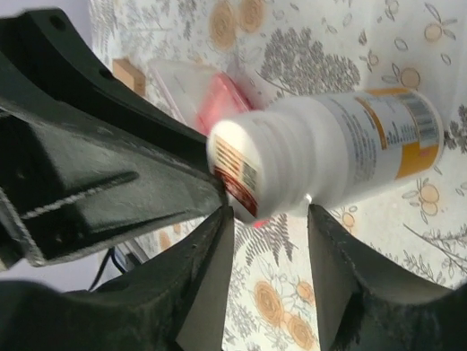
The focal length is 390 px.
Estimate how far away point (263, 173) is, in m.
0.131
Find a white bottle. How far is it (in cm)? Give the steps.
Location: (317, 150)
Opposite edges: (313, 96), (340, 204)
Apparent size = √((340 - 313)² + (204 - 96)²) = 111 px
Actual size ≈ 4.4 cm
Distance = focal length × actual size / apparent size = 390 × 4.4 / 111 = 15.5 cm
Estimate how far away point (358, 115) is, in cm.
15.7
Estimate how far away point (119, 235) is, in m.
0.157
